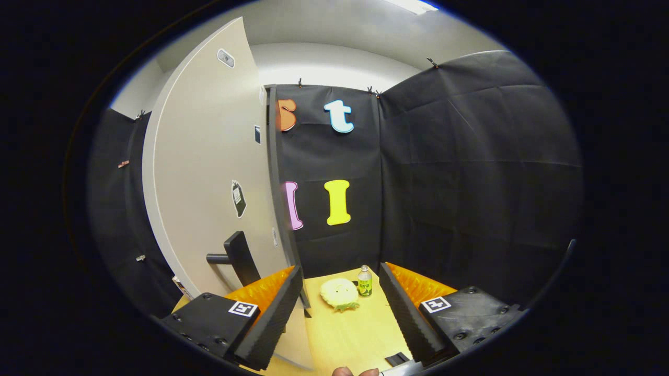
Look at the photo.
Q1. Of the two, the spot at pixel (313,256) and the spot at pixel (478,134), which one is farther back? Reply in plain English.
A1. Probably the spot at pixel (313,256).

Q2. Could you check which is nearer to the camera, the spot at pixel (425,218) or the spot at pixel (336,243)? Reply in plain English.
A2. The spot at pixel (425,218) is nearer.

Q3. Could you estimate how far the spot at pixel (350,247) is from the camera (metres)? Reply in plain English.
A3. The camera is 1.162 m from the spot at pixel (350,247).

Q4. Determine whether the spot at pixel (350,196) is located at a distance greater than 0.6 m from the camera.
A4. yes

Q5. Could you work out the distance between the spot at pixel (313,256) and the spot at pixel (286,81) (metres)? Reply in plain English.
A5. Close to 1.386 m.

